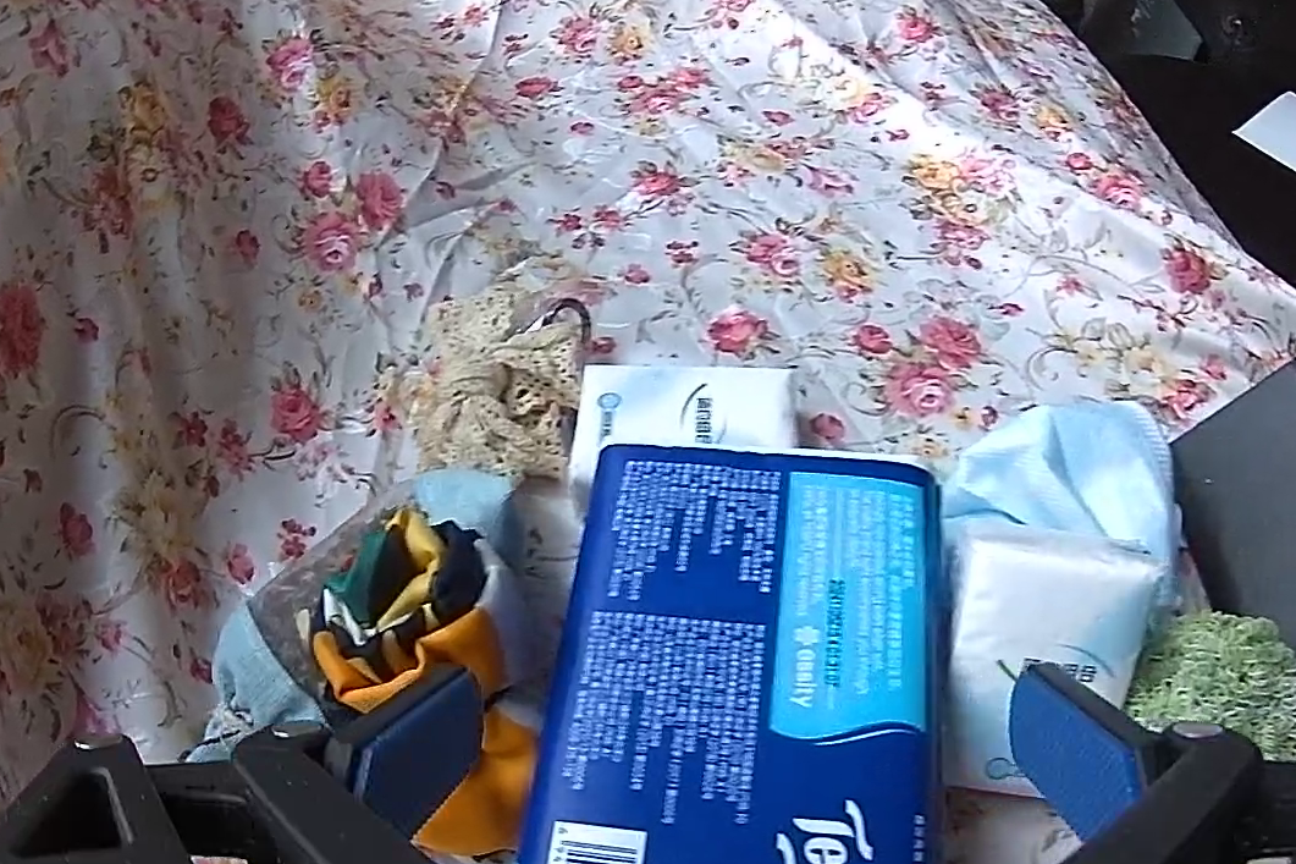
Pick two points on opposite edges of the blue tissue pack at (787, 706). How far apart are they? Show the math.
True span ≈ 8.9 cm
Endpoints: (549, 702), (933, 710)
Apparent span = √((933 − 549)² + (710 − 702)²) = 384 px
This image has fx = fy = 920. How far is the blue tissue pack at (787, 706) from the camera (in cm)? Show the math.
Distance from the camera = focal length × true span / apparent span = 920 × 8.9 / 384 = 21.3 cm
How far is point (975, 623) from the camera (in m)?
0.223
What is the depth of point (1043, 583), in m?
0.219
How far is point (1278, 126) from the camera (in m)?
0.693
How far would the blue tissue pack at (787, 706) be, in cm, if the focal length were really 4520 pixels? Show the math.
Distance from the camera = focal length × true span / apparent span = 4520 × 8.9 / 384 = 104.8 cm
